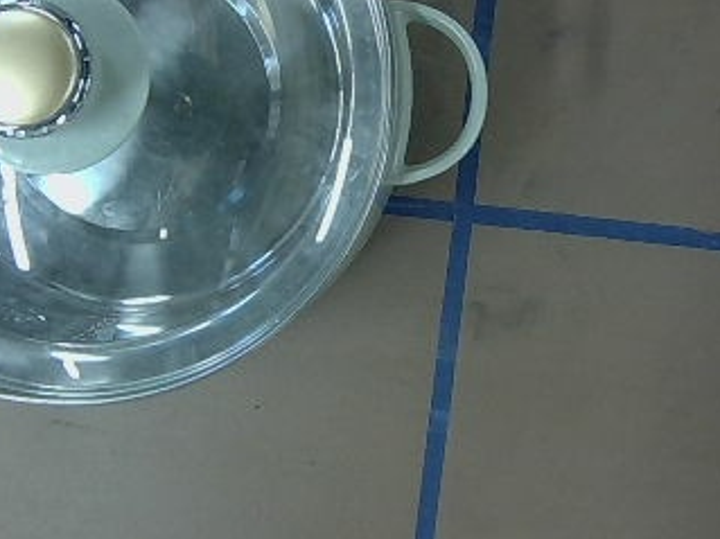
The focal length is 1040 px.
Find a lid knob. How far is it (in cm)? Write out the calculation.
Location: (19, 59)
Endpoints: (1, 6), (40, 124)
Apparent size = sqrt((40 - 1)^2 + (124 - 6)^2) = 124 px
Physical size: about 3.9 cm
Distance = focal length * physical size / apparent size = 1040 * 3.9 / 124 = 32.7 cm
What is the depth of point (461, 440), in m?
0.53
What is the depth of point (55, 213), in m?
0.47
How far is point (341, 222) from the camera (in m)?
0.40
